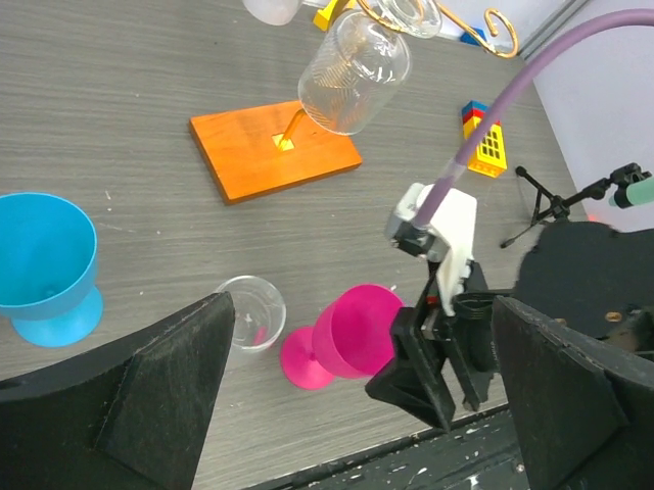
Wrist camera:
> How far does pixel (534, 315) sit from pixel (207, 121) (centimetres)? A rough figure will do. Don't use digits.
Fifty-three centimetres.
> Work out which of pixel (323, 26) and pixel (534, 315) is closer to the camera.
Pixel (534, 315).
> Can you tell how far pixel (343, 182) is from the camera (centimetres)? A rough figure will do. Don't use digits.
Sixty-five centimetres.
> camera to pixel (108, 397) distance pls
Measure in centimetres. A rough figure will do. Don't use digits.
Eight centimetres.
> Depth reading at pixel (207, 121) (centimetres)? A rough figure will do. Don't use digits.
Fifty-seven centimetres.
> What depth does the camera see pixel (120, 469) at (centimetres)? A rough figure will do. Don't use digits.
Nine centimetres.
